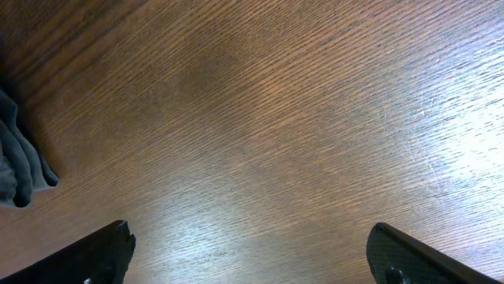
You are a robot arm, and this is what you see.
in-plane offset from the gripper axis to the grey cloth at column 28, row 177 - left by 19.8 centimetres, down by 5.2 centimetres
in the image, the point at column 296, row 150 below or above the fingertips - above
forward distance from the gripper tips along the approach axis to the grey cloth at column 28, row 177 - 11.9 centimetres
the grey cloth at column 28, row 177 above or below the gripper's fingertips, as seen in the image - above
